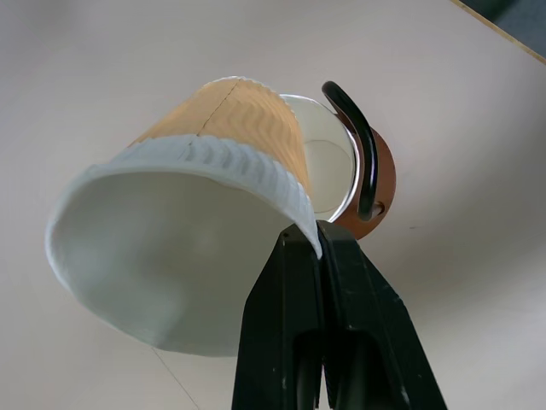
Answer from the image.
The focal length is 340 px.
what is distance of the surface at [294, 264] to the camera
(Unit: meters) I'd estimate 0.069 meters.
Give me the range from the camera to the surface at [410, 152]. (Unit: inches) That's 10.0 inches.
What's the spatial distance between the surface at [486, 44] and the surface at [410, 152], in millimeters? ~91 millimeters
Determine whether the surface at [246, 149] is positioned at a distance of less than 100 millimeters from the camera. Yes
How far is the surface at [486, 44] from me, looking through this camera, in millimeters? Its depth is about 237 millimeters.
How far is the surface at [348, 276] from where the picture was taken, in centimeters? 6.6 centimeters, roughly.
